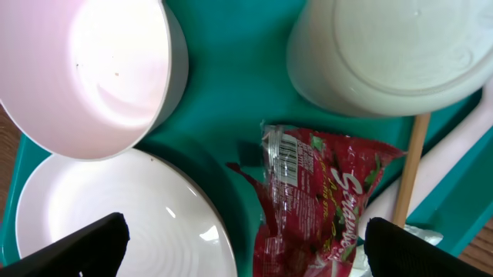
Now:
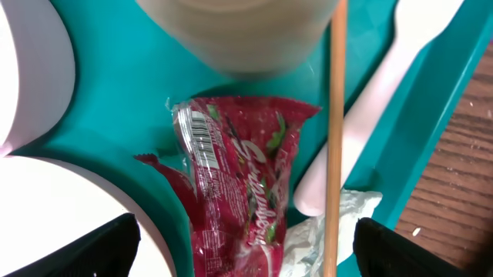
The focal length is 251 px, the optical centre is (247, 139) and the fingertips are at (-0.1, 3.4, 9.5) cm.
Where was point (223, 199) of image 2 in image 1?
[293, 212]
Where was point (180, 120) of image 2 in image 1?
[270, 139]
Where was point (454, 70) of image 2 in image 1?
out of view
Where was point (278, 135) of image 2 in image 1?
[374, 173]
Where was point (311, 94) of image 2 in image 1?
[391, 134]
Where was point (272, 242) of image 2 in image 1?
[346, 261]
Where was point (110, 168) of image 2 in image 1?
[194, 166]
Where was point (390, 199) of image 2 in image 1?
[451, 241]
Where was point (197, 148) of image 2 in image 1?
[280, 165]
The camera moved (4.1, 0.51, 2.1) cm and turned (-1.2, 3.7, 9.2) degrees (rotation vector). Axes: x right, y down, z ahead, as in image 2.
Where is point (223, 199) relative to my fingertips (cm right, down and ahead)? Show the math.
Match in image 1: (293, 212)
Lens distortion: small
Corrected for the turn = (293, 212) rotated by (1.2, -3.7, -9.2) degrees = (287, 199)
Shift in x = 287 − 223 = 64 px
Pixels from centre = 287 − 247 = 40 px
Depth = (focal length × move right − pixels from centre × move ahead) ÷ shift = (251 × 4.1 − 40 × 2.1) ÷ 64 = (1029.1 − 84) ÷ 64 = 945.1 ÷ 64 = 14.8 cm
Right of the camera = (x − centre x) × depth ÷ focal length = (223 − 247) × 14.8 ÷ 251 = -1.4 cm
Down from the camera = (y − centre y) × depth ÷ focal length = (199 − 139) × 14.8 ÷ 251 = 3.5 cm
From the fingertips = (right, down, depth) − fingertips = (-1.4, 3.5, 14.8) − (-0.1, 3.4, 9.5) = (-1.3, 0.1, 5.3) cm
Between the fingers? no
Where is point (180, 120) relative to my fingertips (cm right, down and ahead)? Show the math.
Match in image 1: (270, 139)
Lens distortion: small
Corrected for the turn = (270, 139) rotated by (1.2, -3.7, -9.2) degrees = (253, 131)
Shift in x = 253 − 180 = 73 px
Pixels from centre = 253 − 247 = 6 px
Depth = (focal length × move right − pixels from centre × move ahead) ÷ shift = (251 × 4.1 − 6 × 2.1) ÷ 73 = (1029.1 − 12.6) ÷ 73 = 1016.5 ÷ 73 = 13.9 cm
Right of the camera = (x − centre x) × depth ÷ focal length = (180 − 247) × 13.9 ÷ 251 = -3.7 cm
Down from the camera = (y − centre y) × depth ÷ focal length = (120 − 139) × 13.9 ÷ 251 = -1.1 cm
From the fingertips = (right, down, depth) − fingertips = (-3.7, -1.1, 13.9) − (-0.1, 3.4, 9.5) = (-3.6, -4.5, 4.4) cm
Between the fingers? no
